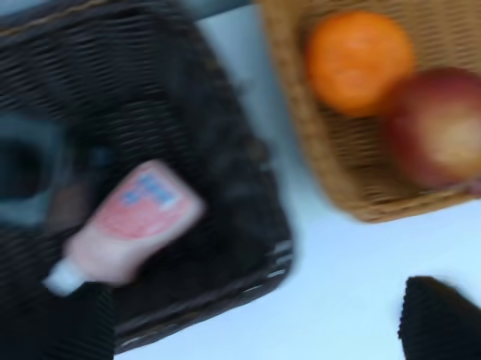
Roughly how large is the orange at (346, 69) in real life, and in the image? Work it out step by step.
Physical size ≈ 7.3 cm
Opposite edges: (321, 99), (390, 19)
Apparent size = sqrt((390 - 321)^2 + (99 - 19)^2) = 106 px
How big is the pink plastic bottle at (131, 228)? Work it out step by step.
Physical size ≈ 11.0 cm
Opposite edges: (64, 295), (180, 180)
Apparent size = sqrt((180 - 64)^2 + (295 - 180)^2) = 163 px
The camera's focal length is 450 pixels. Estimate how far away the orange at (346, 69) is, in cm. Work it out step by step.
Distance from the camera = focal length * physical size / apparent size = 450 * 7.3 / 106 = 31.0 cm
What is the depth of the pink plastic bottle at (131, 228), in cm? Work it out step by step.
Distance from the camera = focal length * physical size / apparent size = 450 * 11.0 / 163 = 30.4 cm
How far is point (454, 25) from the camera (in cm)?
37.3
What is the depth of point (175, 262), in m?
0.336
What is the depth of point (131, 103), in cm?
34.7
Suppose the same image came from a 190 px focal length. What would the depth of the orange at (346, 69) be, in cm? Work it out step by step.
Distance from the camera = focal length * physical size / apparent size = 190 * 7.3 / 106 = 13.1 cm
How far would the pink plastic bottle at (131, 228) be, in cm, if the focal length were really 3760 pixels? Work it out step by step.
Distance from the camera = focal length * physical size / apparent size = 3760 * 11.0 / 163 = 253.7 cm
